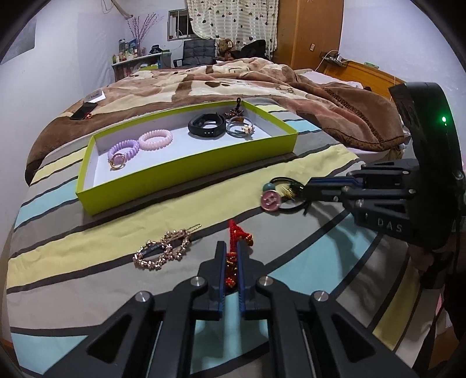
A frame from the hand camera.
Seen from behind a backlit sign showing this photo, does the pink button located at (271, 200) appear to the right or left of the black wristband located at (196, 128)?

Left.

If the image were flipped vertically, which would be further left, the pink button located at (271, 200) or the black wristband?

The black wristband.

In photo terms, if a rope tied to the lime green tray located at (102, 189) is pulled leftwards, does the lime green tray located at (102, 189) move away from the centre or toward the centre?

Away from the centre.

